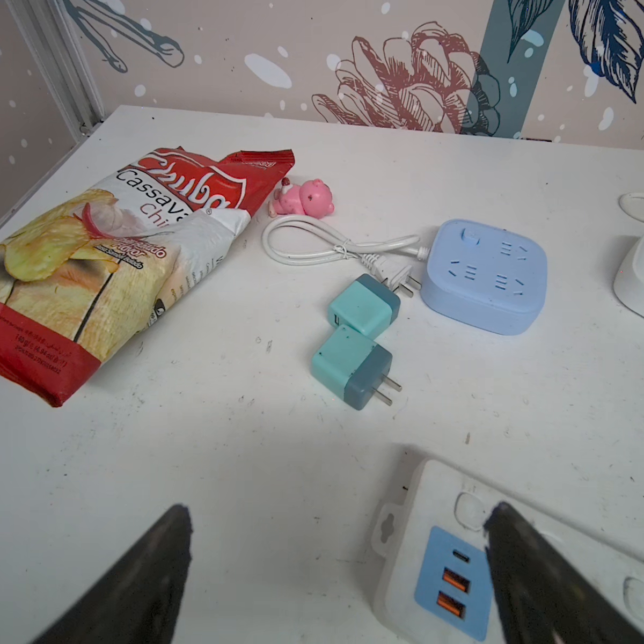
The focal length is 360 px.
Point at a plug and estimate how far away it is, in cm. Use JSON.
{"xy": [351, 363], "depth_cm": 24.8}
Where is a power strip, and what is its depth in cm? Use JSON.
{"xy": [426, 533], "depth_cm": 18.7}
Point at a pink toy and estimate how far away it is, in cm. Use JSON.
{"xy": [298, 199], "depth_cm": 36.5}
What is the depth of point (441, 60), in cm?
47.9
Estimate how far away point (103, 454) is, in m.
0.232
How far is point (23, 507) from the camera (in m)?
0.212
